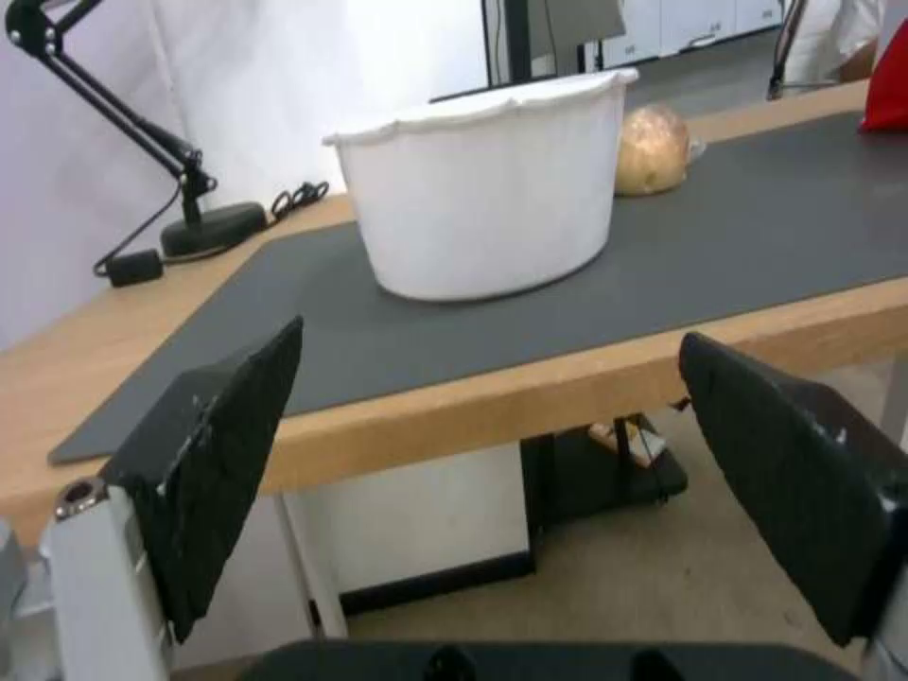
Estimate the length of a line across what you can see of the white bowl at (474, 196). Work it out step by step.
Real size ≈ 18.4 cm
Edges: (359, 223), (616, 165)
Size in pixels = √((616 − 359)² + (223 − 165)²) = 263 px
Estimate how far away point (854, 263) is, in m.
0.267
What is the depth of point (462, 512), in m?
1.096
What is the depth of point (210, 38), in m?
0.758
